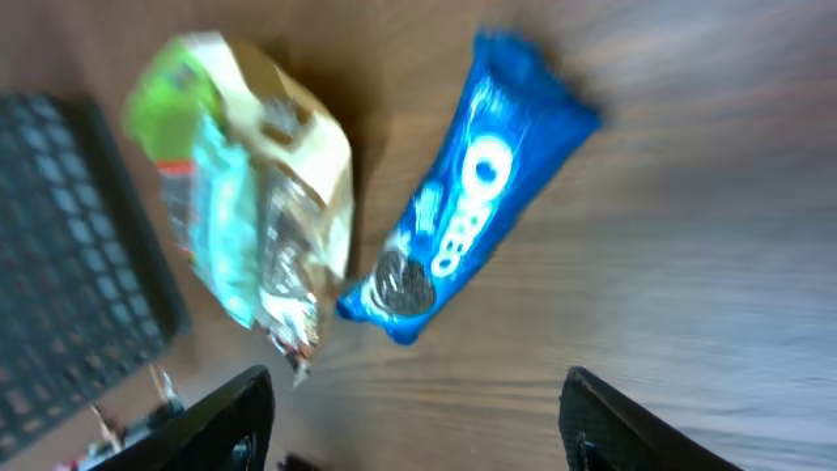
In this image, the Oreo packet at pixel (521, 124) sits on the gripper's right.
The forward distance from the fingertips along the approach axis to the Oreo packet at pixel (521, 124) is 4 in.
